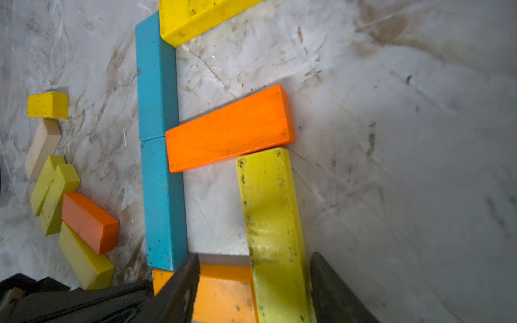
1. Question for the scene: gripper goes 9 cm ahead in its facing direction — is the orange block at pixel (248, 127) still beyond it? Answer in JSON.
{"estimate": false}
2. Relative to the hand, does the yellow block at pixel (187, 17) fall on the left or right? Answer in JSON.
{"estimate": "left"}
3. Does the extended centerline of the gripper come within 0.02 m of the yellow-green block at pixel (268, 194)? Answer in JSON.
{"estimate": false}
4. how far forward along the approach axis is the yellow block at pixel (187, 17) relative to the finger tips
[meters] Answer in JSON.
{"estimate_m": 0.085}
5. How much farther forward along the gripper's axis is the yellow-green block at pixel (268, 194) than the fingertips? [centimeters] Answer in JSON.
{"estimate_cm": 1.4}
